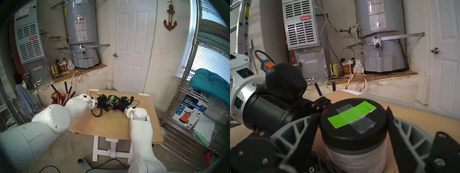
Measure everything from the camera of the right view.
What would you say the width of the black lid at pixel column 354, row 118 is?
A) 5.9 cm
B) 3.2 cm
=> A
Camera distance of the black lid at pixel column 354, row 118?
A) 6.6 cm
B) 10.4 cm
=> B
